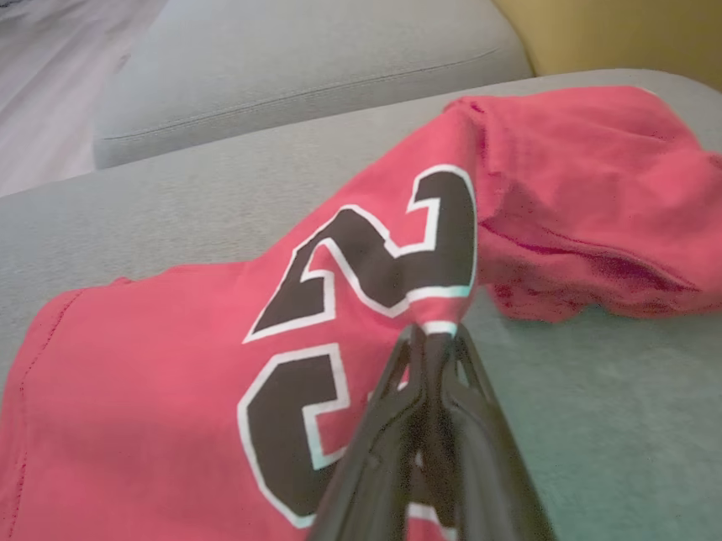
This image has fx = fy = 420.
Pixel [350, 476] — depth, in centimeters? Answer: approx. 6.1 centimeters
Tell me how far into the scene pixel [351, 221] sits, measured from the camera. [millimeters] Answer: approx. 122 millimeters
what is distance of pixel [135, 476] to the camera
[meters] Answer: approx. 0.149 meters
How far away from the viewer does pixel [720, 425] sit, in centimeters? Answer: approx. 13.4 centimeters
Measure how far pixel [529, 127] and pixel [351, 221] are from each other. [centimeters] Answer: approx. 10.0 centimeters
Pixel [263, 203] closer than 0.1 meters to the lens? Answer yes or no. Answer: no
